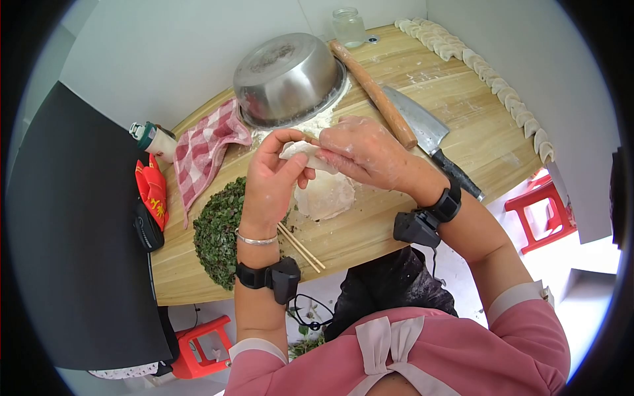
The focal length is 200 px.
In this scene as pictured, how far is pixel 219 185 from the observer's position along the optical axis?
17.44 inches

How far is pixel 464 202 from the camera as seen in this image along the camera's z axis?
214 millimetres

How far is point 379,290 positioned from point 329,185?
0.894 feet

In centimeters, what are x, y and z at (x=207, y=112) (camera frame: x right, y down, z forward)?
(-34.4, -27.4, 54.2)

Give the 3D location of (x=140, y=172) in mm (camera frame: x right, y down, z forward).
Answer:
(-470, -68, 391)

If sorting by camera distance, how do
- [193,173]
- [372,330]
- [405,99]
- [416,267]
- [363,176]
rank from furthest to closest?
[193,173]
[416,267]
[405,99]
[372,330]
[363,176]

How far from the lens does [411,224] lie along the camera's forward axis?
0.23 meters

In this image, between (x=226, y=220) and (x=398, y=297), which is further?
(x=398, y=297)

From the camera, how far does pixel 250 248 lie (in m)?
0.26

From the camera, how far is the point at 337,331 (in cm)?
42.1

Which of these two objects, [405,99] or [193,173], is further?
[193,173]

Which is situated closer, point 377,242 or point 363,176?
point 363,176

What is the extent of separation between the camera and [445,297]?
0.38 metres

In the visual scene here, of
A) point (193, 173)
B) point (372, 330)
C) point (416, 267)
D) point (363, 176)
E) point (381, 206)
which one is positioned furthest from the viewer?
point (193, 173)

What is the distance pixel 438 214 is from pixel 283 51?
1.447ft

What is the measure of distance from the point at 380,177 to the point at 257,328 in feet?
0.95

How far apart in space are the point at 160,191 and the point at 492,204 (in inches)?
56.74

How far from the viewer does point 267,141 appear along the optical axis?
233 mm

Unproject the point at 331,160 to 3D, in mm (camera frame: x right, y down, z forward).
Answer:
(16, -40, 214)

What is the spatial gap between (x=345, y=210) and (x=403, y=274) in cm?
21.9

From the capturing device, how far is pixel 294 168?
221 mm

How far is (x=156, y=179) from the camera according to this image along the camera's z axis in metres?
0.42

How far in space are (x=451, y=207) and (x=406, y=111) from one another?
228 mm
